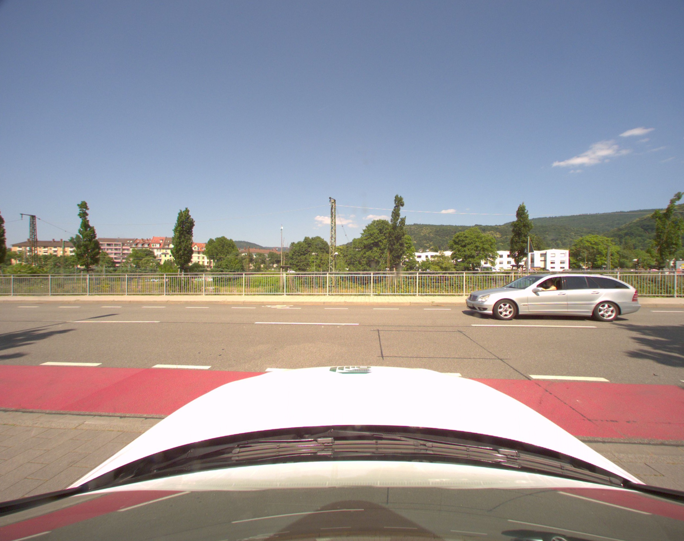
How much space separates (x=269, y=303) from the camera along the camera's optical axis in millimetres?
12392

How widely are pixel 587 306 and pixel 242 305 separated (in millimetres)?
12536

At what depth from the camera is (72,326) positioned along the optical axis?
7.22 meters

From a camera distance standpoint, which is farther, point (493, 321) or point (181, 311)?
point (181, 311)

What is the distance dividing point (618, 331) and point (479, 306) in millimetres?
3383

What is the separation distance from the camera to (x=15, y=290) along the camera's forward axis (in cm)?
1599

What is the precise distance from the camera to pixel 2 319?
8.48 metres

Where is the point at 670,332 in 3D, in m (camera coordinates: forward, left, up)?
(5.89, -7.45, -1.44)

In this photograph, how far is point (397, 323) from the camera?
23.1 ft

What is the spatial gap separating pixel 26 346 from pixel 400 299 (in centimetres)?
1176

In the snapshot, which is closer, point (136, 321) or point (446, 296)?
point (136, 321)

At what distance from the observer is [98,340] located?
18.9ft

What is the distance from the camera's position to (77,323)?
759 centimetres

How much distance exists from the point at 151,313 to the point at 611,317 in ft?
48.8

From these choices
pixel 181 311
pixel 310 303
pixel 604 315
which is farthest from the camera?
pixel 310 303

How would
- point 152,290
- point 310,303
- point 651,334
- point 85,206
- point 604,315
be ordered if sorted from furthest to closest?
point 85,206
point 152,290
point 310,303
point 604,315
point 651,334

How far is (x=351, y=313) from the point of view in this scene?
9.03 metres

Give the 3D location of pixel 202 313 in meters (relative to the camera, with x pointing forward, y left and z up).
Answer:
(9.17, 5.19, -1.58)

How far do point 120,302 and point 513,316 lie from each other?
17414 millimetres

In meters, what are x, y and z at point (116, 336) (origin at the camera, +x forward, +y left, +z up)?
(6.16, 5.54, -1.59)

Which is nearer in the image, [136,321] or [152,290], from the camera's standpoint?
[136,321]

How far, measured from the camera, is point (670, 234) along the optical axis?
44.2 feet

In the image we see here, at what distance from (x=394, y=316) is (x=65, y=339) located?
829cm
